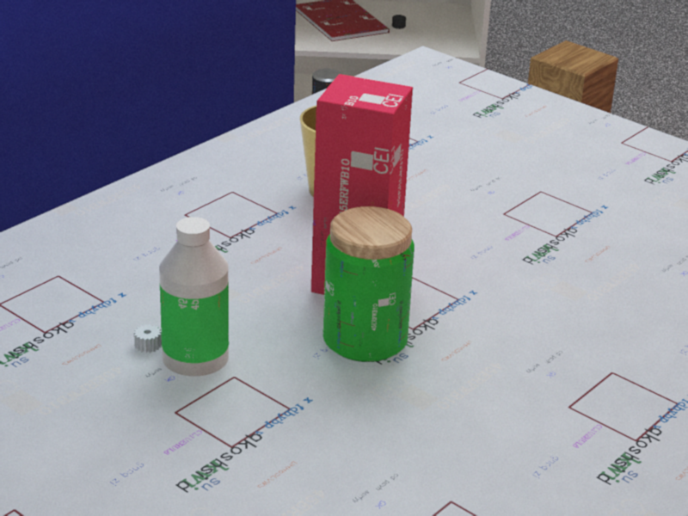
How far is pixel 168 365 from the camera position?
1333mm

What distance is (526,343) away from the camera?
1394mm

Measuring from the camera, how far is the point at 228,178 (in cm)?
166.3

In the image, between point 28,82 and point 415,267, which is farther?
point 28,82

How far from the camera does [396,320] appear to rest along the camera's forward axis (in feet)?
4.387

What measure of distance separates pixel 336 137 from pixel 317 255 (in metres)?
0.137

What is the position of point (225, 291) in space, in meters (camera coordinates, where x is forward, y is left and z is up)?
(1.302, 0.108, -0.030)

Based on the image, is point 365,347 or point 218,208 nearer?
point 365,347

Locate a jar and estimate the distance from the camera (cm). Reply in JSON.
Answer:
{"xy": [368, 284], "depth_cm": 130.4}

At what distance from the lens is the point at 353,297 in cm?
131.5

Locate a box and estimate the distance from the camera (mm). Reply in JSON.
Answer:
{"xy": [358, 155], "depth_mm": 1360}

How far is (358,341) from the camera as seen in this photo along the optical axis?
1.338m

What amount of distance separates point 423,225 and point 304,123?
179mm

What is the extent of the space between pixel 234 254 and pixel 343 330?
0.225 metres

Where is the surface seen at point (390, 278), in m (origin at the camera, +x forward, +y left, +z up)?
(1.306, -0.043, -0.019)

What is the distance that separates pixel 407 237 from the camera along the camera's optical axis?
130.5cm

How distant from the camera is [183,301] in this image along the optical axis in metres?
1.284

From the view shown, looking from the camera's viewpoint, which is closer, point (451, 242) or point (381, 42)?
point (451, 242)

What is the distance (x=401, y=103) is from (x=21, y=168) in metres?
0.712
